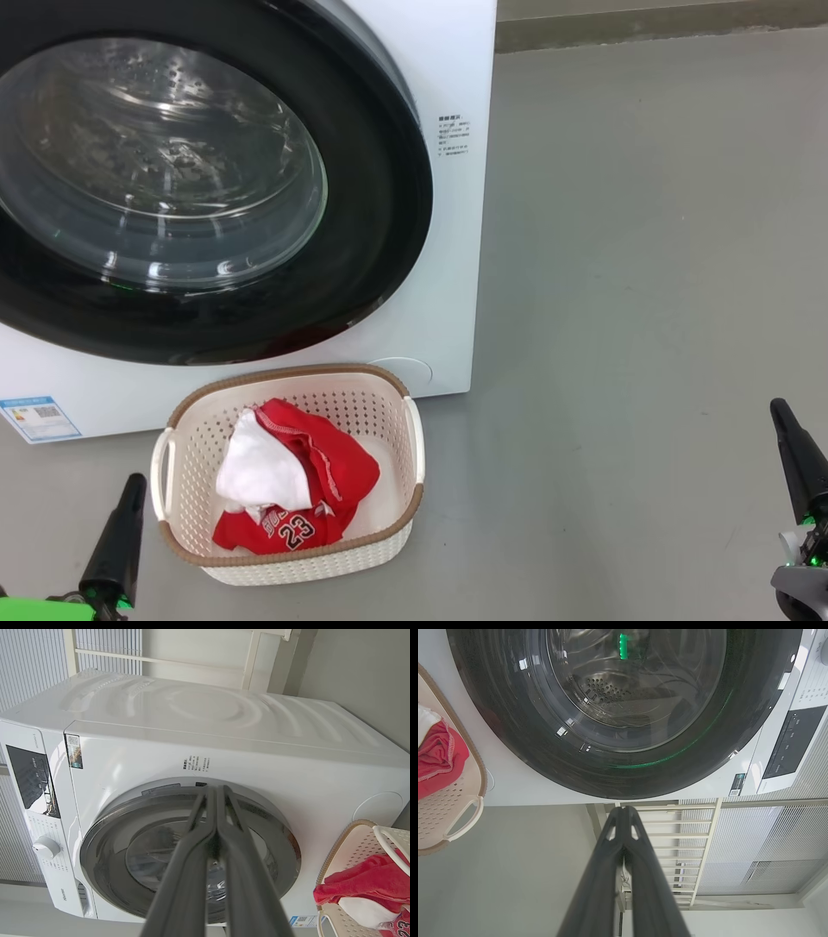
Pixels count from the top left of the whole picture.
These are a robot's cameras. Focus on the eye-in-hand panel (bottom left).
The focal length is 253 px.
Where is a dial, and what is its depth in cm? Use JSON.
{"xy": [46, 847], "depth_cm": 58.8}
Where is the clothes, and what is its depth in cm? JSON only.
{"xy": [368, 885], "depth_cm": 47.8}
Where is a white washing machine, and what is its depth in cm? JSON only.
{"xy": [240, 736], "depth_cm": 52.6}
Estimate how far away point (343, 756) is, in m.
0.51
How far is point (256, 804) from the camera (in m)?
0.50
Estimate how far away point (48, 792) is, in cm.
50.9
